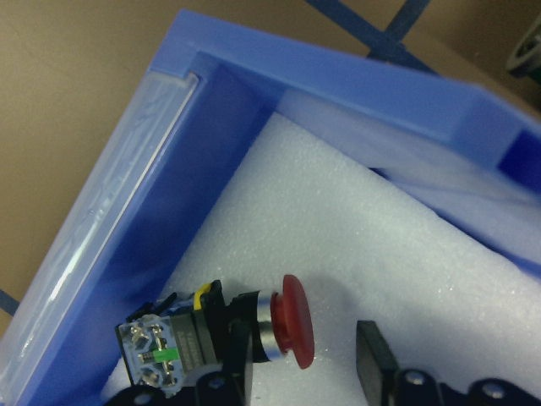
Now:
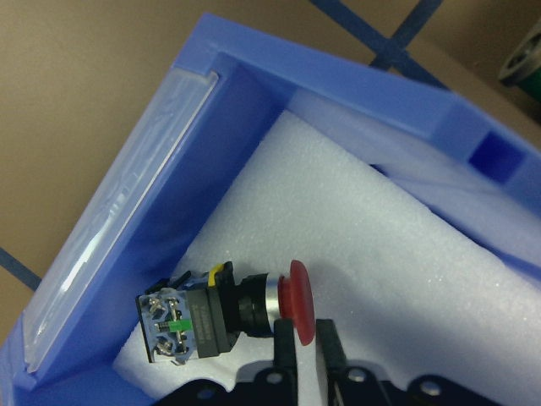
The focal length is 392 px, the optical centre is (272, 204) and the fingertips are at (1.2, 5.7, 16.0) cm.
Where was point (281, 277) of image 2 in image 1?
[275, 294]
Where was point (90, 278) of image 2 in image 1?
[68, 305]
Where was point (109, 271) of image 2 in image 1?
[88, 297]
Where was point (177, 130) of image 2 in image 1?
[157, 138]
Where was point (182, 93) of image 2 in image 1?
[159, 98]
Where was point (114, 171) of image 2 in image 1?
[93, 181]
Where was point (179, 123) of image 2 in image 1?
[158, 130]
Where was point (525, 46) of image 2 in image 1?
[534, 32]
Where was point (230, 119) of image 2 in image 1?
[214, 125]
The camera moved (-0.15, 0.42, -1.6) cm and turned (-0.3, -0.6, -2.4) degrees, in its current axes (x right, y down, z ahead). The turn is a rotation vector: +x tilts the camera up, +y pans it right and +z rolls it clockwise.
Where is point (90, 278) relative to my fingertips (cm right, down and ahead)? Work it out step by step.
In image 1: (68, 305)
Lens distortion: small
Without the rotation = (68, 305) rotated by (0.3, 0.6, 2.4) degrees = (69, 294)
Disparity in x = 69 - 90 = -21 px
Pixels from centre = 69 - 272 = -203 px
Depth = (focal length * move right - pixels from centre * move ahead) / disparity = (392 * (-0.15) - (-203) * (-1.6)) / (-21) = (-58.8 - 324.8) / (-21) = -383.6 / (-21) = 18.3 cm
Right of the camera = (x - centre x) * depth / focal length = (90 - 272) * 18.3 / 392 = -8.5 cm
Down from the camera = (y - centre y) * depth / focal length = (278 - 204) * 18.3 / 392 = 3.5 cm
From the fingertips = (right, down, depth) - fingertips = (-8.5, 3.5, 18.3) - (1.2, 5.7, 16.0) = (-9.7, -2.2, 2.3) cm
Between the fingers? no
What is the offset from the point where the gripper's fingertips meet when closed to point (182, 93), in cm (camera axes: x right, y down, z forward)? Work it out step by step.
In image 1: (159, 98)
Lens distortion: small
Without the rotation = (159, 98) rotated by (0.3, 0.6, 2.4) degrees = (168, 92)
Disparity in x = 168 - 182 = -14 px
Pixels from centre = 168 - 272 = -104 px
Depth = (focal length * move right - pixels from centre * move ahead) / disparity = (392 * (-0.15) - (-104) * (-1.6)) / (-14) = (-58.8 - 166.4) / (-14) = -225.2 / (-14) = 16.1 cm
Right of the camera = (x - centre x) * depth / focal length = (182 - 272) * 16.1 / 392 = -3.7 cm
Down from the camera = (y - centre y) * depth / focal length = (93 - 204) * 16.1 / 392 = -4.6 cm
From the fingertips = (right, down, depth) - fingertips = (-3.7, -4.6, 16.1) - (1.2, 5.7, 16.0) = (-4.9, -10.3, 0.1) cm
Between the fingers? no
